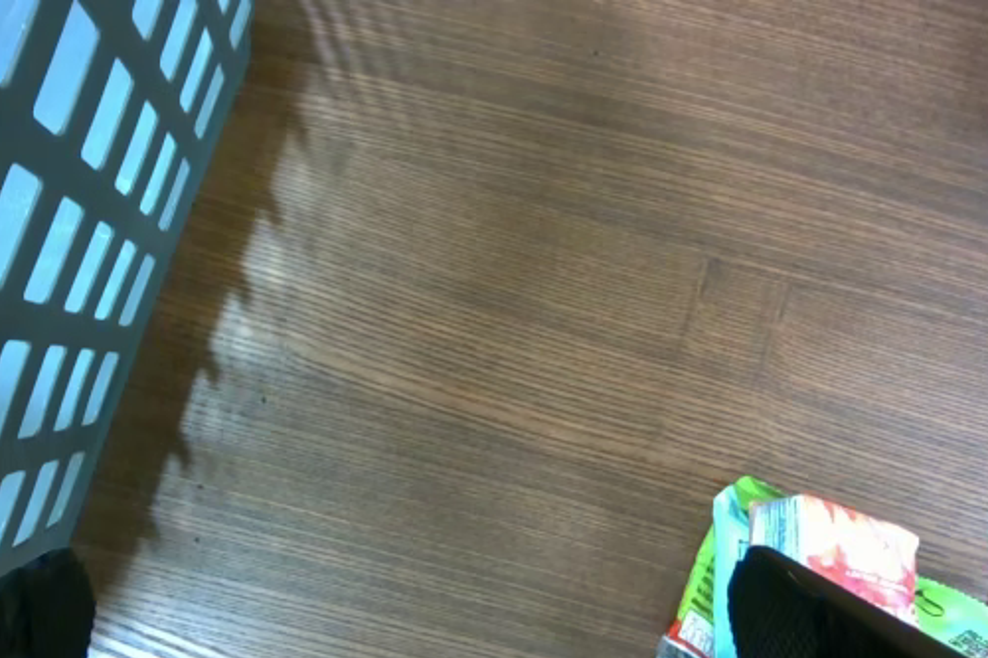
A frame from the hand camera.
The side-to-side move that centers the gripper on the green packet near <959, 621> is 22 cm right.
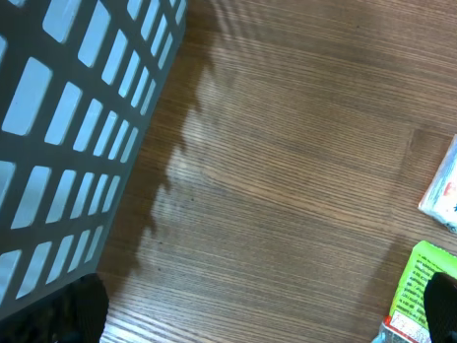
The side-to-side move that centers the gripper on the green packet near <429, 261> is 13 cm right.
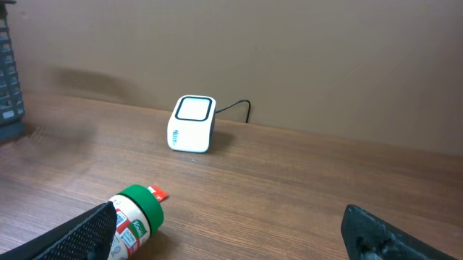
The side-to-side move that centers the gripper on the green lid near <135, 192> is 11 cm left.
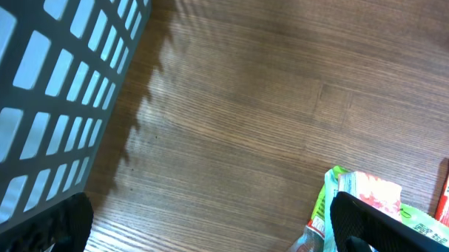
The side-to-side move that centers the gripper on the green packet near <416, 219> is 22 cm right.
